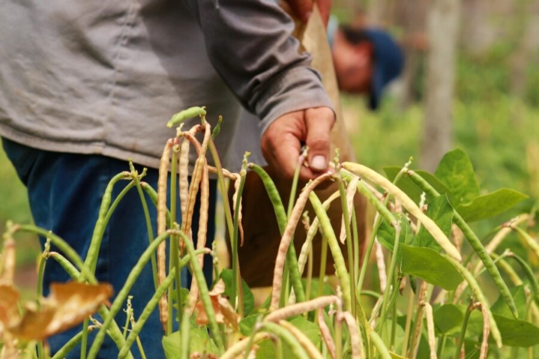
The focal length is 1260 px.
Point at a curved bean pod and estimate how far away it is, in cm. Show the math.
Position in the image: (281, 229)
Opposite edges: (261, 167), (304, 300)
Size in the image = sqrt((304 - 261)^2 + (300 - 167)^2) = 140 px
Physical size ≈ 15.6 cm
Depth = focal length * physical size / size in the image = 1260 * 15.6 / 140 = 140.4 cm
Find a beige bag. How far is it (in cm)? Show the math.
Position in the image: (258, 197)
Opposite edges: (265, 285), (315, 8)
Size in the image = sqrt((315 - 265)^2 + (285 - 8)^2) = 281 px
Physical size ≈ 44.4 cm
Depth = focal length * physical size / size in the image = 1260 * 44.4 / 281 = 199.1 cm
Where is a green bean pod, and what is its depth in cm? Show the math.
Position in the image: (474, 244)
Opposite edges: (412, 171), (518, 316)
Size in the image = sqrt((518 - 412)^2 + (316 - 171)^2) = 180 px
Physical size ≈ 20.1 cm
Depth = focal length * physical size / size in the image = 1260 * 20.1 / 180 = 140.7 cm
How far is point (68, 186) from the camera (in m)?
1.846
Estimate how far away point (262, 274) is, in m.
2.010
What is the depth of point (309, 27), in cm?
201.6
